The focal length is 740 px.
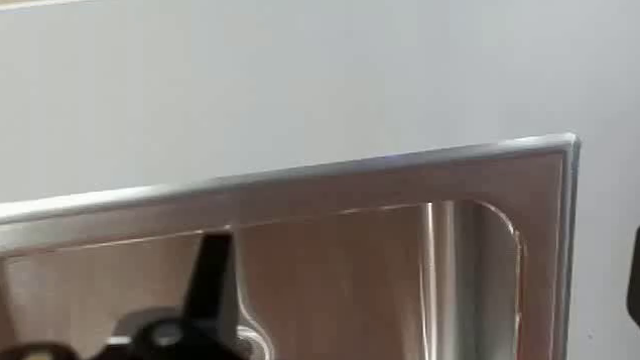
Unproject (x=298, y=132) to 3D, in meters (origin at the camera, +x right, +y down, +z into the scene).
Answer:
(-0.013, -0.028, 0.432)

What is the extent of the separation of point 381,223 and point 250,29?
0.670 ft

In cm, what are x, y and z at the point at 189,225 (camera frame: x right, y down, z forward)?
(-7.9, 2.8, 44.5)

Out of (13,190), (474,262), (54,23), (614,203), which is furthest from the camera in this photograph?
(474,262)

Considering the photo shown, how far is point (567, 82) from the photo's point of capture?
43.9cm

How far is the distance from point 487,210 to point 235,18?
0.725ft

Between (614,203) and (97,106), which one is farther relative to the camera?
(614,203)

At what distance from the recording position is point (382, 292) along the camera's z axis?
0.58 metres

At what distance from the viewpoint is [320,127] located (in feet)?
1.42

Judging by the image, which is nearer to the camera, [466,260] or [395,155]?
[395,155]

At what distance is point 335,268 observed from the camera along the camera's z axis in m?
0.56

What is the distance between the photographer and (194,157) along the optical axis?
1.412 ft

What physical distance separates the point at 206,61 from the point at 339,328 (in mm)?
269

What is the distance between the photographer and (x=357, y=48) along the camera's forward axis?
0.42m

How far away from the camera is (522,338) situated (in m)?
0.51

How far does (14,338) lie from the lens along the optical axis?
0.56 m

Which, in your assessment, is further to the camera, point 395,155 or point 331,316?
point 331,316

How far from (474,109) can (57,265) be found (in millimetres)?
322

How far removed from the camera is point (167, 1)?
1.294 ft

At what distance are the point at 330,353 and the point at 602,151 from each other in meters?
0.27

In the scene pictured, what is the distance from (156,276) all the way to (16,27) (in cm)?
22.8

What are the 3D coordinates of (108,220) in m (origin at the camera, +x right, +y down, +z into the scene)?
(-0.127, 0.024, 0.436)

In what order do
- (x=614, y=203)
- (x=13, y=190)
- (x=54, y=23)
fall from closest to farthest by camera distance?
(x=54, y=23) → (x=13, y=190) → (x=614, y=203)
